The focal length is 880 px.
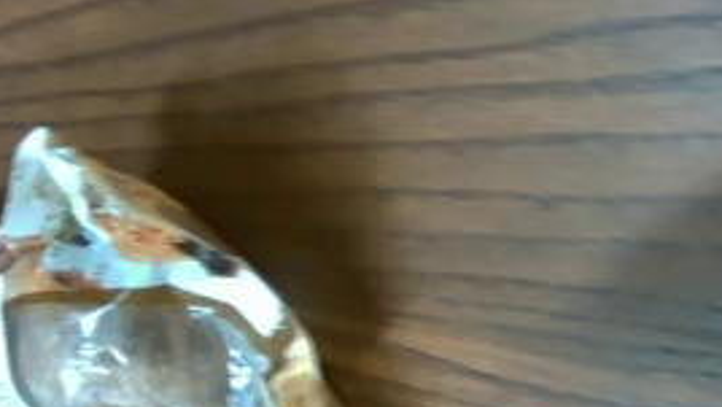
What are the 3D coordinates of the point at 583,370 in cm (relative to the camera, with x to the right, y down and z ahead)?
(4.0, 3.0, 15.5)

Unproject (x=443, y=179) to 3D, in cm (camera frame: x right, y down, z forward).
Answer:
(1.5, -0.4, 15.9)

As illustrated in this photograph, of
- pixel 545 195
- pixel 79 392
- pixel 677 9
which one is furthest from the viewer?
pixel 79 392

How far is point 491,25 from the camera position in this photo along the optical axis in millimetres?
145

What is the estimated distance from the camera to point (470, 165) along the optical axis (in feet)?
0.507

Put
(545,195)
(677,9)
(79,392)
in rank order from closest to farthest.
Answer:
1. (677,9)
2. (545,195)
3. (79,392)

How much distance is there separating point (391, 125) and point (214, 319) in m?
0.049

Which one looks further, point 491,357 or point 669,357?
point 491,357

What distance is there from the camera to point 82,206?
6.40 inches

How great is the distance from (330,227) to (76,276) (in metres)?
0.050

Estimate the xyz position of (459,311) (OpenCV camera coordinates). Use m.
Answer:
(0.019, 0.021, 0.166)

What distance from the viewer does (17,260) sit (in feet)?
0.572

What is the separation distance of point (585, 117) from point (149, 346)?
0.091m

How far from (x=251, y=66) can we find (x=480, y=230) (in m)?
0.056

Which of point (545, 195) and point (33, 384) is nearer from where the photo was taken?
point (545, 195)

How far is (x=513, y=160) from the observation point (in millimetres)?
150

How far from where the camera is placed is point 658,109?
0.134 m

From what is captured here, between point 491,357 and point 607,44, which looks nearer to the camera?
point 607,44

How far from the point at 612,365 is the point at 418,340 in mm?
40

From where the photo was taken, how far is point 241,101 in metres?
0.180

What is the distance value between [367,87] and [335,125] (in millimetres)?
11

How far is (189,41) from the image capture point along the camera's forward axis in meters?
0.182

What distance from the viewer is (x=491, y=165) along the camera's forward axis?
0.501 ft
